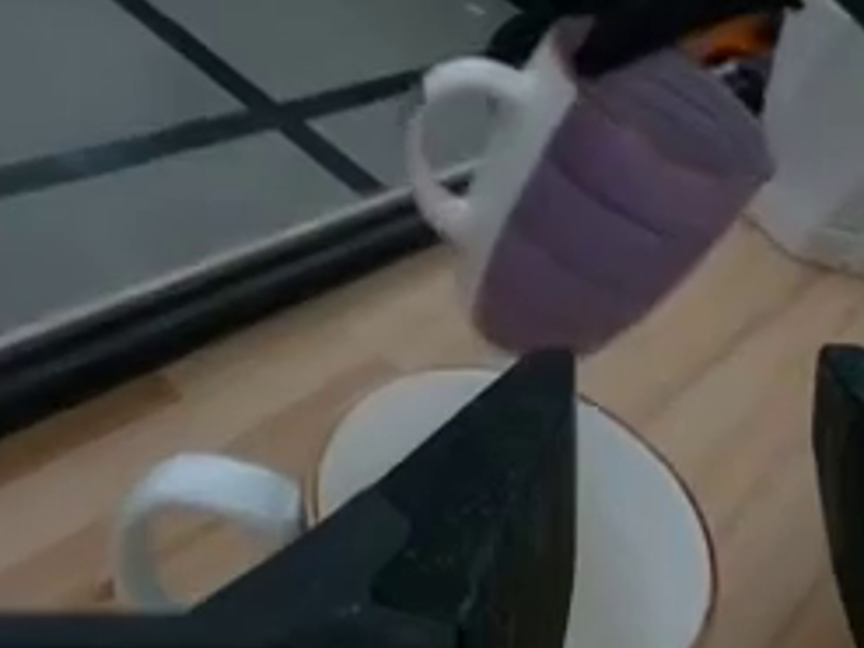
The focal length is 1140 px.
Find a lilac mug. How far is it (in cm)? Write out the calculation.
Location: (624, 166)
Opposite edges: (447, 241), (736, 100)
Apparent span = sqrt((736 - 447)^2 + (241 - 100)^2) = 322 px
True span ≈ 10.3 cm
Depth = focal length * true span / apparent span = 1140 * 10.3 / 322 = 36.5 cm
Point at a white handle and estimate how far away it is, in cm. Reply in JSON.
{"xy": [197, 481], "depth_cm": 24.8}
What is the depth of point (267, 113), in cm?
222.4
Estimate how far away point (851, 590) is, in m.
0.094
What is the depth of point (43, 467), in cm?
33.9
